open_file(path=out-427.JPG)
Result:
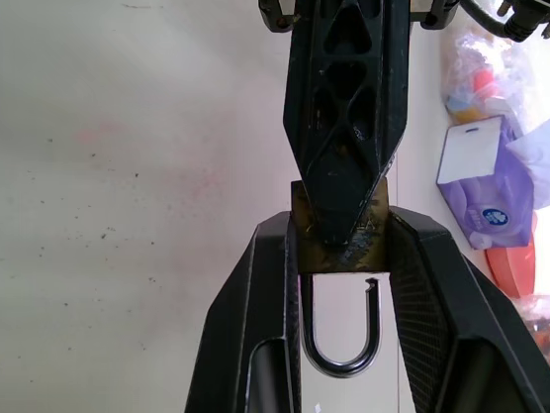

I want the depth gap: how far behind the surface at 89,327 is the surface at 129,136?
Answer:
2.2 centimeters
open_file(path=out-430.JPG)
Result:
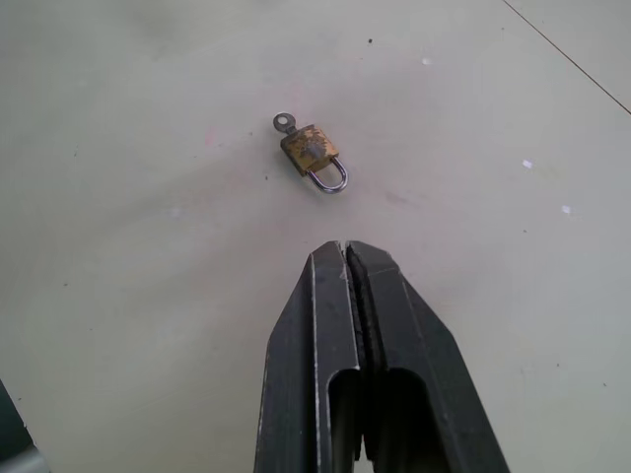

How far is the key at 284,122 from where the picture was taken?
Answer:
21.0 centimeters
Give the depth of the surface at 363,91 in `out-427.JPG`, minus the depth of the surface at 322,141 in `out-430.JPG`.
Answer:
-11.3 centimeters
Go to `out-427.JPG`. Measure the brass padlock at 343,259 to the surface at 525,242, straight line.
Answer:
38.9 centimeters
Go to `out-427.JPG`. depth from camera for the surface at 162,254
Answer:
15.3 centimeters
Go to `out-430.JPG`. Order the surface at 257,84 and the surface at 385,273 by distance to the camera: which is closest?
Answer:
the surface at 385,273
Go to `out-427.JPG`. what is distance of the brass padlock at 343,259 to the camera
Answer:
8.7 centimeters
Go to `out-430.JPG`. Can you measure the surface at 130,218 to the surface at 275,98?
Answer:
10.1 centimeters
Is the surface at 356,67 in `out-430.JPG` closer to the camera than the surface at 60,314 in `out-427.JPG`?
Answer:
no
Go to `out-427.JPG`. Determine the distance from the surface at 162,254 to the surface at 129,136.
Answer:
4.7 centimeters
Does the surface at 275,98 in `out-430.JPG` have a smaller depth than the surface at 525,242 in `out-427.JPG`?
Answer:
yes
